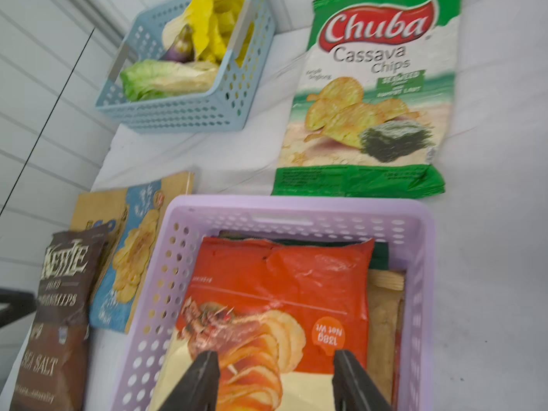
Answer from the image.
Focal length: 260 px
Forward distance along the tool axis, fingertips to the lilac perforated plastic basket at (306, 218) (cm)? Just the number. 14.6
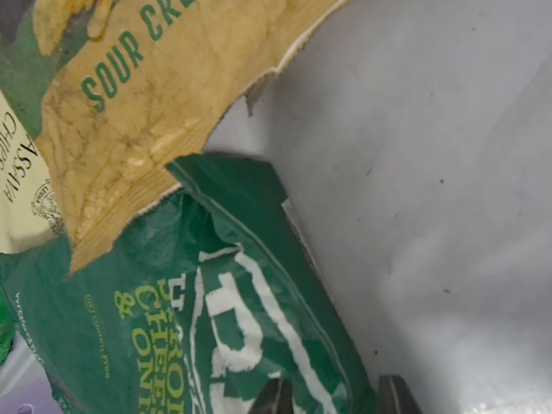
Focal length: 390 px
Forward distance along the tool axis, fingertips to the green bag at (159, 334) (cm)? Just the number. 5.6
